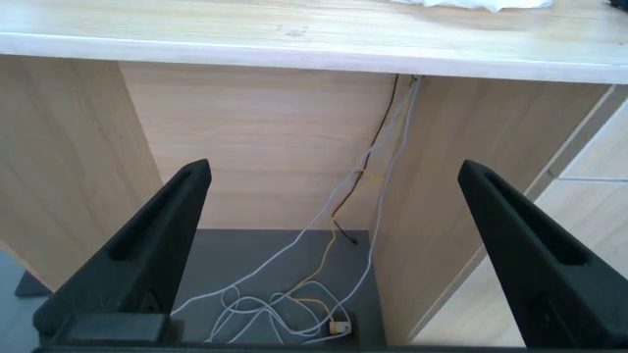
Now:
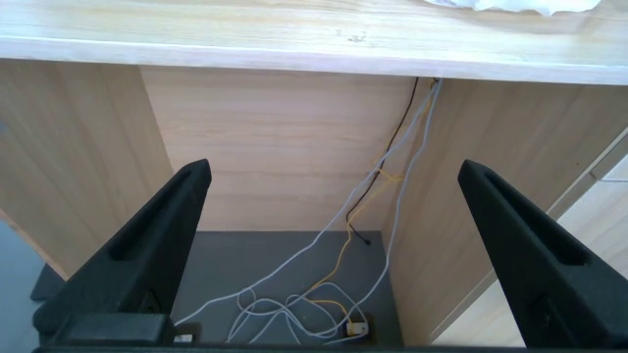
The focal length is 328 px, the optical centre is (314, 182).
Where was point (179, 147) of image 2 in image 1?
[162, 145]
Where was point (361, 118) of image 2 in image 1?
[343, 116]
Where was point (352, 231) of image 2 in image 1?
[338, 230]
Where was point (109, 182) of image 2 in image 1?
[85, 179]
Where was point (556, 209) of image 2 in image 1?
hidden
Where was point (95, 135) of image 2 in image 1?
[69, 132]
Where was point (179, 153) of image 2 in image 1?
[163, 151]
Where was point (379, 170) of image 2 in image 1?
[362, 169]
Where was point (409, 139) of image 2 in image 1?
[391, 138]
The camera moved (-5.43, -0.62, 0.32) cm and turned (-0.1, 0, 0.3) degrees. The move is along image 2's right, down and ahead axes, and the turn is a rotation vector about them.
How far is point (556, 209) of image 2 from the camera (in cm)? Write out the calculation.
In image 1: hidden, so can't triangulate
Depth by eye ≈ 50.2 cm
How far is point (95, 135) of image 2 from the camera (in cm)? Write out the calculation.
In image 1: (69, 132)
Lens distortion: small
With the camera's turn undone = (69, 132) rotated by (0.1, 0, -0.3) degrees = (69, 133)
Disparity in x = 69 − 95 = -26 px
Pixels from centre = 69 − 314 = -245 px
Depth = (focal length × move right − pixels from centre × move ahead) ÷ disparity = (328 × (-5.43) − (-245) × 0.32) ÷ (-26) = (-1781.04 − (-78.4)) ÷ (-26) = -1702.64 ÷ (-26) = 65.5 cm
